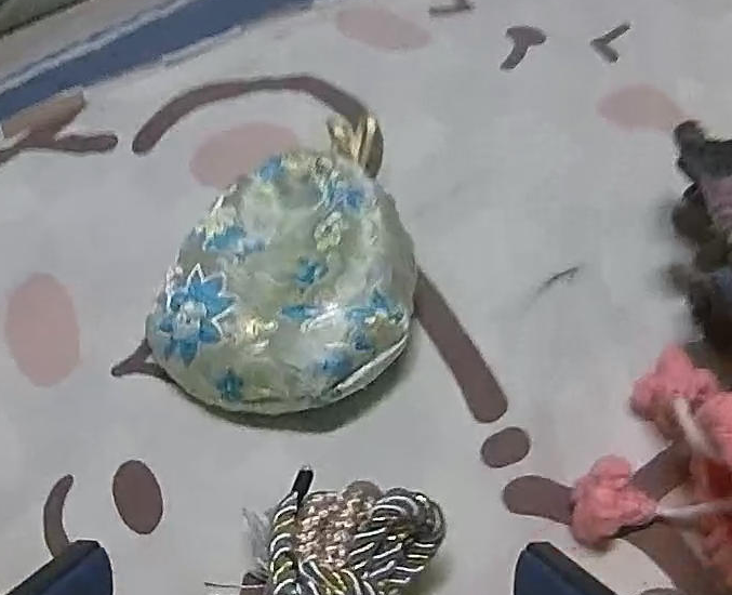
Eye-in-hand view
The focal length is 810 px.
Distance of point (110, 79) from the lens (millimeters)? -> 342
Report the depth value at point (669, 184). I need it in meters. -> 0.287
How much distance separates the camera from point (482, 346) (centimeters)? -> 24.6
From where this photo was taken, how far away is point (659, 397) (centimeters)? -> 21.6
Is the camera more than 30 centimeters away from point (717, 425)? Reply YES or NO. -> NO.
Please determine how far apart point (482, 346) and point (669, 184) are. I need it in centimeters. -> 10.6
